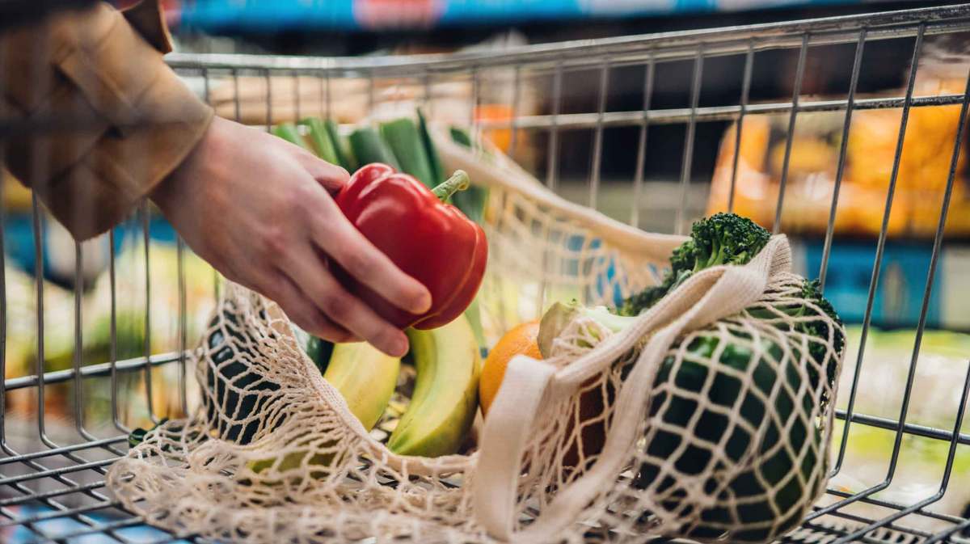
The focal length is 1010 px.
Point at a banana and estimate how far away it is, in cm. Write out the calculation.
Pixel: (355, 387)
Edges: (258, 472), (380, 352)
Size in pixels = √((380 - 258)² + (472 - 352)²) = 171 px
Real size ≈ 10.7 cm
Distance from the camera = focal length × real size / size in pixels = 1010 × 10.7 / 171 = 63.2 cm
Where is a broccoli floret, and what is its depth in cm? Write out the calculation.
Pixel: (702, 254)
Edges: (617, 312), (755, 223)
Size in pixels = √((755 - 617)² + (312 - 223)²) = 164 px
Real size ≈ 9.9 cm
Distance from the camera = focal length × real size / size in pixels = 1010 × 9.9 / 164 = 61.0 cm
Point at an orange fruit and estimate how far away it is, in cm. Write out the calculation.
Pixel: (503, 356)
Edges: (478, 402), (534, 321)
Size in pixels = √((534 - 478)² + (402 - 321)²) = 98 px
Real size ≈ 6.1 cm
Distance from the camera = focal length × real size / size in pixels = 1010 × 6.1 / 98 = 62.9 cm
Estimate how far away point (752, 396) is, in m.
0.479
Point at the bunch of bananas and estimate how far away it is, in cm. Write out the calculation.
Pixel: (430, 394)
Edges: (307, 353), (476, 399)
Size in pixels = √((476 - 307)² + (399 - 353)²) = 175 px
Real size ≈ 11.1 cm
Distance from the camera = focal length × real size / size in pixels = 1010 × 11.1 / 175 = 64.1 cm
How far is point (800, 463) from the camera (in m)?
0.480
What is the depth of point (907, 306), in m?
0.949
